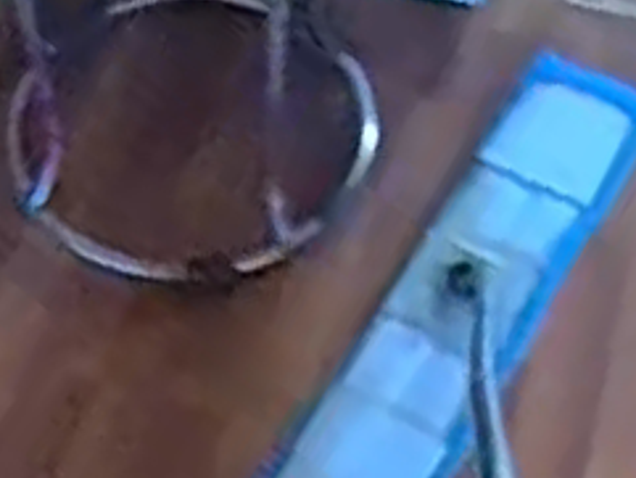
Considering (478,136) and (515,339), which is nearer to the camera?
(515,339)

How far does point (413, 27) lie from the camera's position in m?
1.71

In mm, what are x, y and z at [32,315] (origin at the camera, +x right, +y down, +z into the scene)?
(-268, 72, 1517)

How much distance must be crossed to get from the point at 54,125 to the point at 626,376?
0.59m

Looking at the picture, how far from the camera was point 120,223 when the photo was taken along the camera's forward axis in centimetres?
154.2

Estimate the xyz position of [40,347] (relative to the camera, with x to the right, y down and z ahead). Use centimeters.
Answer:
(-26.0, 10.2, 151.1)

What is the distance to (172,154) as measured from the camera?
1.55m

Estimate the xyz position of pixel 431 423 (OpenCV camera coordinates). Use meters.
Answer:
(0.101, 0.165, 1.470)

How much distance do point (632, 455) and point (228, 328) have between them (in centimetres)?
38.7

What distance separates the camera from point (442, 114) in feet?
5.43

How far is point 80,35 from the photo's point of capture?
5.010 feet

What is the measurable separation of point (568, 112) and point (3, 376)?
0.62 meters

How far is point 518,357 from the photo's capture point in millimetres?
1486

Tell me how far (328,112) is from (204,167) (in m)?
0.14

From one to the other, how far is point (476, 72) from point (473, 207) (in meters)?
0.18

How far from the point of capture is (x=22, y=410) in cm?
148.8

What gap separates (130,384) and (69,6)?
1.178 feet

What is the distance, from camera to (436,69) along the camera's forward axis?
168.7 cm

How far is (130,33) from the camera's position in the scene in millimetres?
1537
